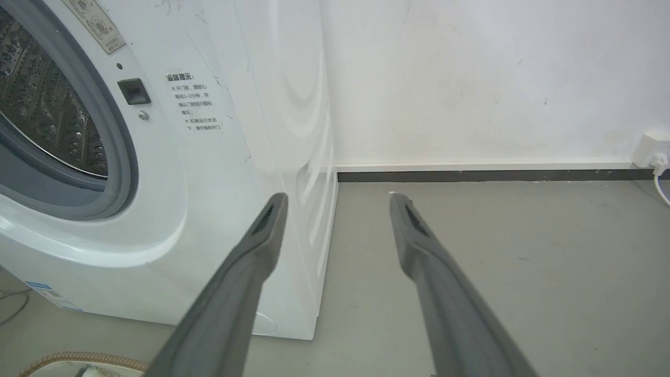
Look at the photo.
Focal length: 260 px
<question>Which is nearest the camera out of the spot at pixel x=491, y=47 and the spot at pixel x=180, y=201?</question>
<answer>The spot at pixel x=180, y=201</answer>
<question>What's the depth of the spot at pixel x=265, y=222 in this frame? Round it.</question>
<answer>Around 0.09 meters</answer>
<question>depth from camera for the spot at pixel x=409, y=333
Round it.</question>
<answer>Around 0.49 meters</answer>
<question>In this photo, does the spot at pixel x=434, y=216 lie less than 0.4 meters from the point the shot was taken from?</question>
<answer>No</answer>
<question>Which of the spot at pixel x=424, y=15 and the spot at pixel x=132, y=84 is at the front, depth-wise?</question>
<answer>The spot at pixel x=132, y=84</answer>
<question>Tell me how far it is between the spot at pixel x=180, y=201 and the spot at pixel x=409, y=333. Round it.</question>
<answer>Around 0.46 meters</answer>
